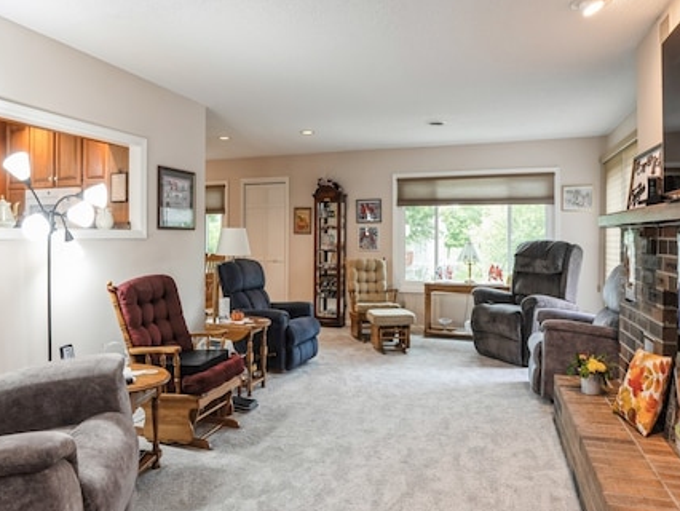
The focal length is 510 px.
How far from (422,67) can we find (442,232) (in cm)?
348

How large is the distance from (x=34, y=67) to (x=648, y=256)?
3468 millimetres

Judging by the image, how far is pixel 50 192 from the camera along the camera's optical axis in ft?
12.8

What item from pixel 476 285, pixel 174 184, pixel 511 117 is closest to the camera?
pixel 174 184

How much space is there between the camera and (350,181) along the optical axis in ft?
23.0

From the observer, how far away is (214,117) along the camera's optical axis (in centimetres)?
499

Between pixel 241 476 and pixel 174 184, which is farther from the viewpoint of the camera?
pixel 174 184

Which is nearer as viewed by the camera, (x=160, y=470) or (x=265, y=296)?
(x=160, y=470)

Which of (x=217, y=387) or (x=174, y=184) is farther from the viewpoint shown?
(x=174, y=184)

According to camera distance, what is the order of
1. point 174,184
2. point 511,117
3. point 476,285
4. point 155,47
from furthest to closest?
point 476,285 > point 511,117 > point 174,184 > point 155,47

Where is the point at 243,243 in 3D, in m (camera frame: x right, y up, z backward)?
(-0.93, 0.12, -4.87)

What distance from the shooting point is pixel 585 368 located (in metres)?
2.98

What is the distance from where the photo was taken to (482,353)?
17.8 ft

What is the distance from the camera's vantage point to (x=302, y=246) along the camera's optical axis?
7.28 m

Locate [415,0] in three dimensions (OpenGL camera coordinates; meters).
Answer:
(0.37, 1.26, -2.52)

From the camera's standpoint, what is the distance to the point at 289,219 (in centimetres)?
732

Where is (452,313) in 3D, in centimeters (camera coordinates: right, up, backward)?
(141, -73, -666)

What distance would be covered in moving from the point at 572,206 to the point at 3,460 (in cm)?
607

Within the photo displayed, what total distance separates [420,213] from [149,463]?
496 centimetres

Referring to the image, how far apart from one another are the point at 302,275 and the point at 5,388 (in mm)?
5338

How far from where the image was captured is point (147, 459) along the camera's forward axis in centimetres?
270

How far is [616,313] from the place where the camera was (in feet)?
12.2

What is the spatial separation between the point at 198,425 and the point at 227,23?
2481 mm
